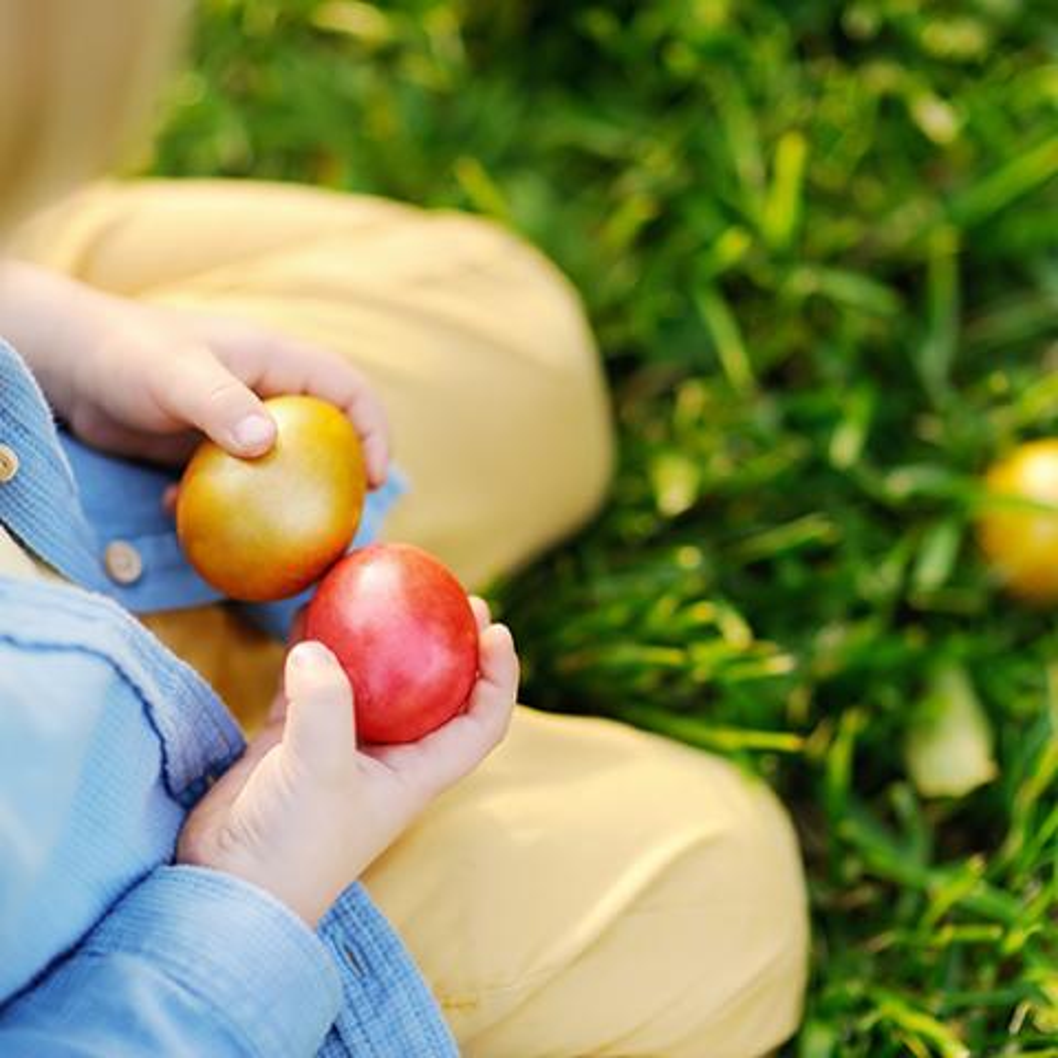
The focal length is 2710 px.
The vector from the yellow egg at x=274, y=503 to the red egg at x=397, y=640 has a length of 4.7 centimetres.
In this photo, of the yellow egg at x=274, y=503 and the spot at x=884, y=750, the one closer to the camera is the yellow egg at x=274, y=503.
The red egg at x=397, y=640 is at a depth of 65.7 centimetres.
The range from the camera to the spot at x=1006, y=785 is 79.8 centimetres.
